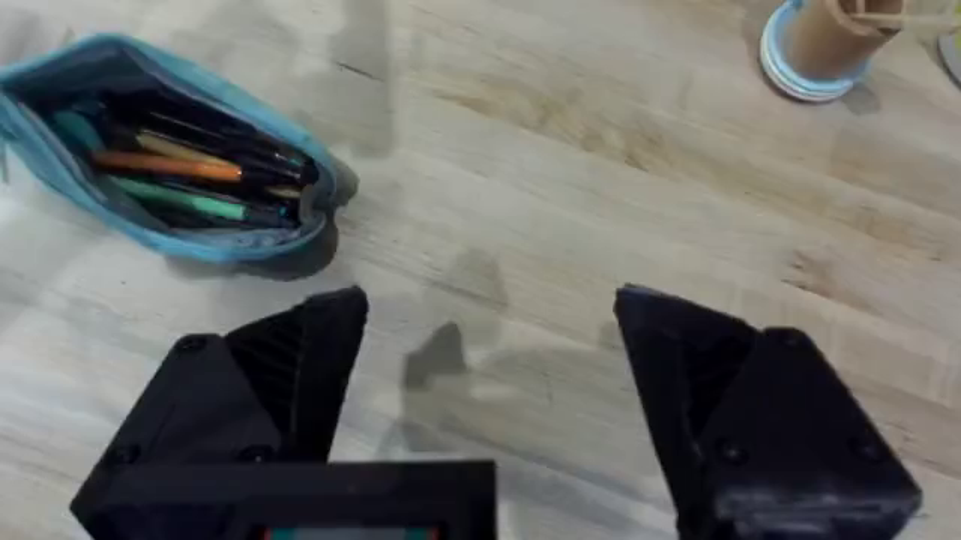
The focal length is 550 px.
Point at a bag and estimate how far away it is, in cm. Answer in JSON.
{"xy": [90, 68], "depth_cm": 31.8}
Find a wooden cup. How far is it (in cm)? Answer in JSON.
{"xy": [829, 42], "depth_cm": 37.0}
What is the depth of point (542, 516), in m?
0.370
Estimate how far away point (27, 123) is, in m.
0.311
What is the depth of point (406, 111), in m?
0.415
